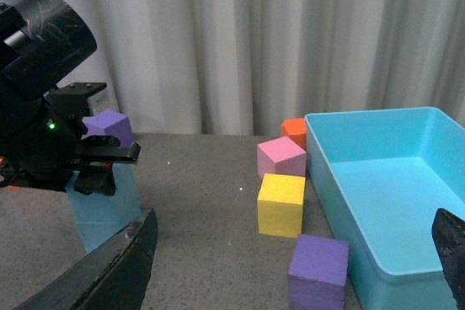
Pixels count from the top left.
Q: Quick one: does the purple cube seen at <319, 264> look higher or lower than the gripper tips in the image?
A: Lower.
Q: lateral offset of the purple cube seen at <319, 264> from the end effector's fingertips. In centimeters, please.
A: 5.3 cm right.
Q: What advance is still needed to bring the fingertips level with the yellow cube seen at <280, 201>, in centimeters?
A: 26.0 cm.
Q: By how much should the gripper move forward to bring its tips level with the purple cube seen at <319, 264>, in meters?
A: 0.163 m.
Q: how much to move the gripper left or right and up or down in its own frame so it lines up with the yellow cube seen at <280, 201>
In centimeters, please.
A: 1.6 cm right, 21.3 cm down.
